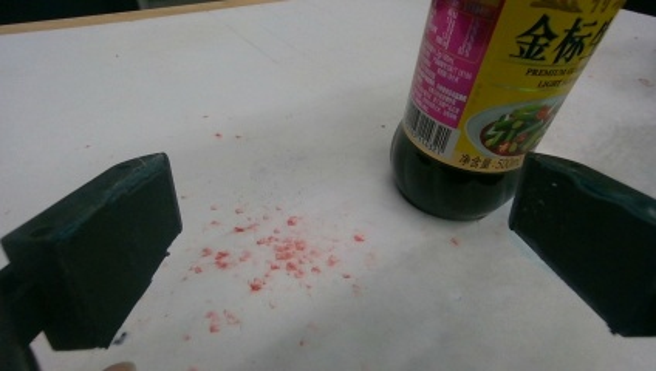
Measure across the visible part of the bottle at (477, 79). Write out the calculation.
Physical size ≈ 7.2 cm
Edge pixels: (420, 46), (550, 121)
Size in the image = sqrt((550 - 420)^2 + (121 - 46)^2) = 150 px
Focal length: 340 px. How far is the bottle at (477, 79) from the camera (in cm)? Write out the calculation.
Depth = focal length * physical size / size in the image = 340 * 7.2 / 150 = 16.3 cm
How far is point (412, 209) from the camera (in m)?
0.210
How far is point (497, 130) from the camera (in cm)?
15.8
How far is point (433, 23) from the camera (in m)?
0.154
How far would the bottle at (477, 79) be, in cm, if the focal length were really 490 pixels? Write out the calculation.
Depth = focal length * physical size / size in the image = 490 * 7.2 / 150 = 23.5 cm
